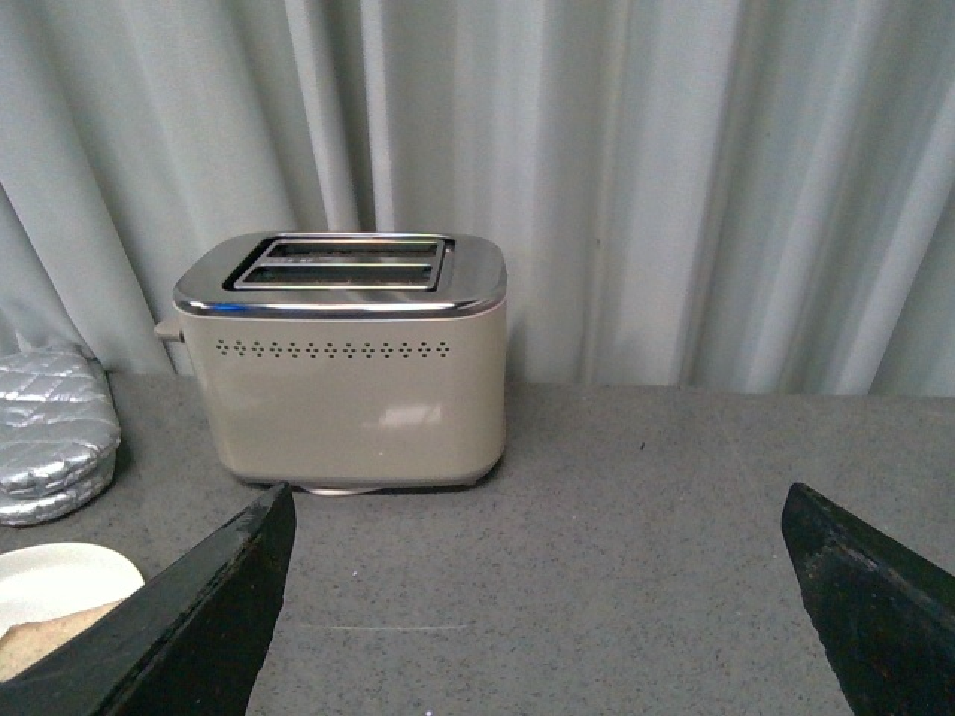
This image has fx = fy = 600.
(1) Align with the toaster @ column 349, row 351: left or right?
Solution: That's left.
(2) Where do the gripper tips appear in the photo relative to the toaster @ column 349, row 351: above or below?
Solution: The gripper tips appear below the toaster @ column 349, row 351 in the photo.
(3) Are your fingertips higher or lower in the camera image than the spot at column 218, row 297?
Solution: The fingertips are lower in the camera image.
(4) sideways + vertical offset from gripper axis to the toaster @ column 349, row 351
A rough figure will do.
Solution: It's 4 inches left and 5 inches down.
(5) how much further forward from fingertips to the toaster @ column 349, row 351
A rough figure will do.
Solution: 12 inches forward.
